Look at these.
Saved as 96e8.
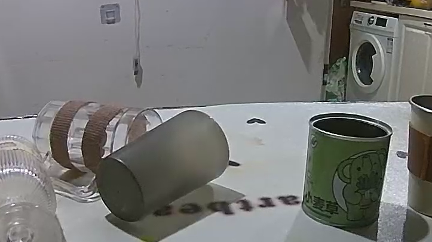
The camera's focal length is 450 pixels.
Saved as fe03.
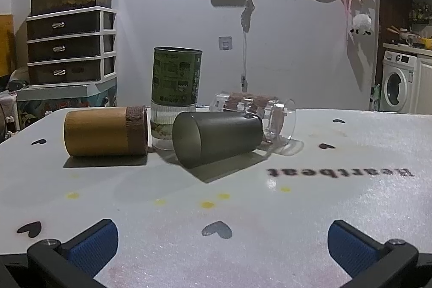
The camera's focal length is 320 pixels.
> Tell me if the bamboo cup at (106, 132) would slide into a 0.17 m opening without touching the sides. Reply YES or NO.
YES.
